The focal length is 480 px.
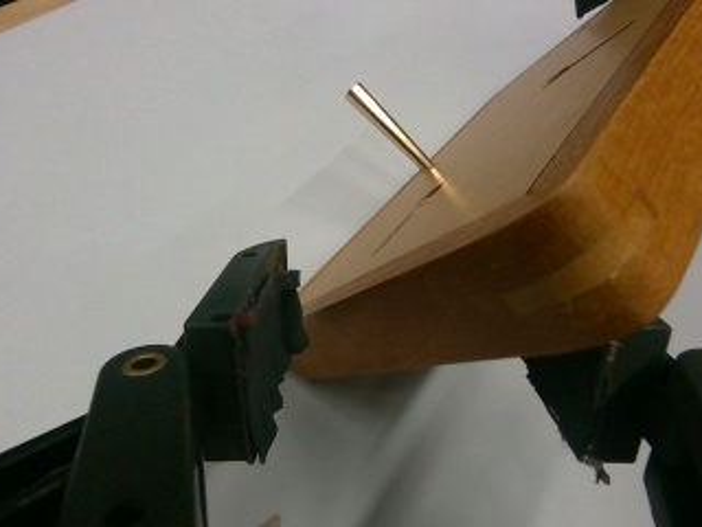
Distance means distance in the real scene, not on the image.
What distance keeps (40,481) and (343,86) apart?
235mm

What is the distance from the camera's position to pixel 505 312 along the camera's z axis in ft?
0.243

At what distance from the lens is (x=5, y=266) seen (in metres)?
0.189

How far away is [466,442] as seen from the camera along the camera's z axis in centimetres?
14.2

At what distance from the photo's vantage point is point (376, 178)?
0.213m

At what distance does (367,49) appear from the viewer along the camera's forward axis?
28.3 cm

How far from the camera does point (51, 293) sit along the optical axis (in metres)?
0.180

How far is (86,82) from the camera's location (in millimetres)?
270

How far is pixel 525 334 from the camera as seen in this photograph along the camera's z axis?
0.075 meters

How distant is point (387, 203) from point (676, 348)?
4.63 inches

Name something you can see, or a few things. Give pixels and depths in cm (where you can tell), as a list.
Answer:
- peg [393, 130]
- block [556, 251]: 6.4 cm

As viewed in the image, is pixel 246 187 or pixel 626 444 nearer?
pixel 626 444

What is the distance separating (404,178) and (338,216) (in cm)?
3.6

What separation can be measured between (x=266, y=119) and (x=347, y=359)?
16.2 cm

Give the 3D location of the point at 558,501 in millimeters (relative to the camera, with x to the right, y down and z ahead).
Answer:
(58, 66, 131)

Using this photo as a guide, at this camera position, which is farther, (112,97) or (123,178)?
(112,97)

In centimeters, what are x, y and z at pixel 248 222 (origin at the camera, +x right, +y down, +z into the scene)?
(-4.2, -1.7, 19.9)

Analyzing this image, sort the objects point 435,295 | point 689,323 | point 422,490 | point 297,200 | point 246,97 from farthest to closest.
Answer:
point 246,97 > point 297,200 > point 689,323 > point 422,490 > point 435,295
